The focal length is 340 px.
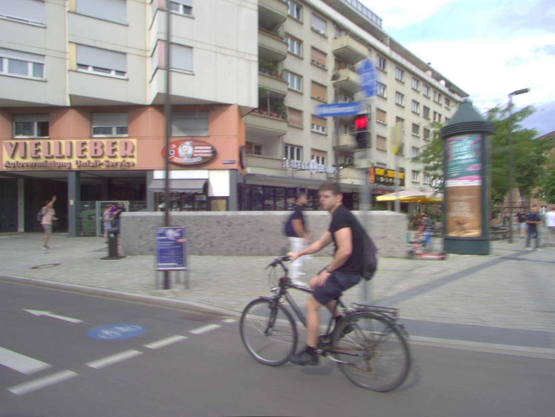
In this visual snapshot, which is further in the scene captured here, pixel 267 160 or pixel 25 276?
pixel 267 160

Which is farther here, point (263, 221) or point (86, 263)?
point (263, 221)

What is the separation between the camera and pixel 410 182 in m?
42.2

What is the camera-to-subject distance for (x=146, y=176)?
2170 centimetres

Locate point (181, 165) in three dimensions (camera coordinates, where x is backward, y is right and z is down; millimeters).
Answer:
(-18293, -5210, -2223)

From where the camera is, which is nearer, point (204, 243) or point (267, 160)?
point (204, 243)

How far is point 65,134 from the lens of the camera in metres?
18.3

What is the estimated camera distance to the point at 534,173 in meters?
24.7

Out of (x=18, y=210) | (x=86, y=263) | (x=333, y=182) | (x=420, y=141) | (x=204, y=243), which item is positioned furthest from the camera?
(x=420, y=141)

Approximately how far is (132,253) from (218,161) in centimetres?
831

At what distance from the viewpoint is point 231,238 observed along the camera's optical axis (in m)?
11.2

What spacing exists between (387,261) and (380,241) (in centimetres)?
17

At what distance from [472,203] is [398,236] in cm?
306

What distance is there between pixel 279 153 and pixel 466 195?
15.8 metres

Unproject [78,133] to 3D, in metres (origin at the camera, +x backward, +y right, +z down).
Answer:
(-18.33, -10.98, -3.96)

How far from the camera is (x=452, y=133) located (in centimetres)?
1231

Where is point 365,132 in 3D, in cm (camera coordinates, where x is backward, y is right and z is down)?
(-539, 136, -113)

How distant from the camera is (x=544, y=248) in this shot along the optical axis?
1630 centimetres

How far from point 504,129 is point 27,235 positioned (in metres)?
26.5

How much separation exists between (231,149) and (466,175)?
438 inches

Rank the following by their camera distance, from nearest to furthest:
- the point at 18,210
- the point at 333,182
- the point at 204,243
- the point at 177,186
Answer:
the point at 204,243 → the point at 177,186 → the point at 18,210 → the point at 333,182

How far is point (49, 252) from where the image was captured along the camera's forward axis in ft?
42.0

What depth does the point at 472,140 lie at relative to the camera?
475 inches
